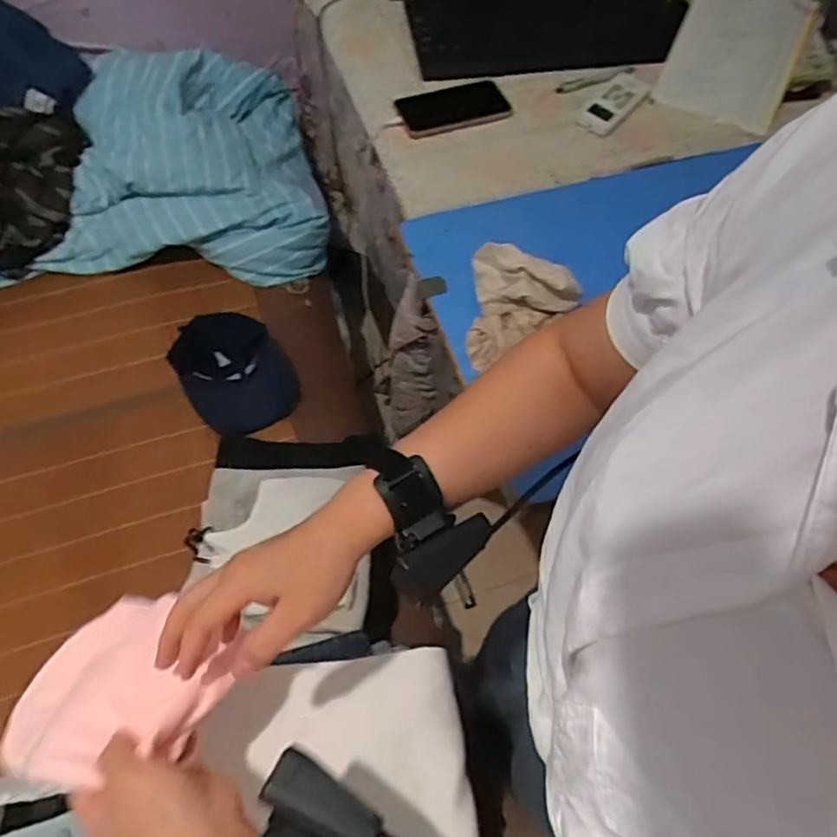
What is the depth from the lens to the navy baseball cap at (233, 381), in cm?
107.7
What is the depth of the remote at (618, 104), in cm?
95.4
